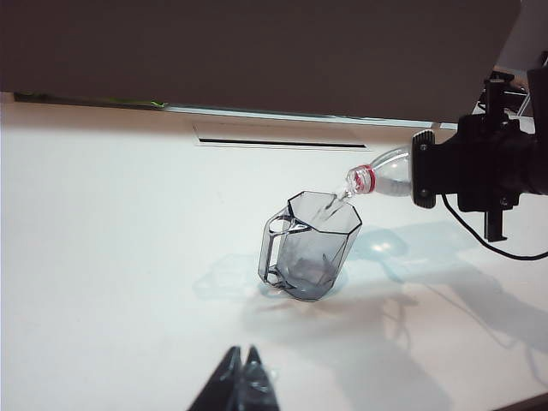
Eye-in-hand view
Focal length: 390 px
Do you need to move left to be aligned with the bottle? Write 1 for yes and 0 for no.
0

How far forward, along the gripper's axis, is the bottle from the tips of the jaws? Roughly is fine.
337 mm

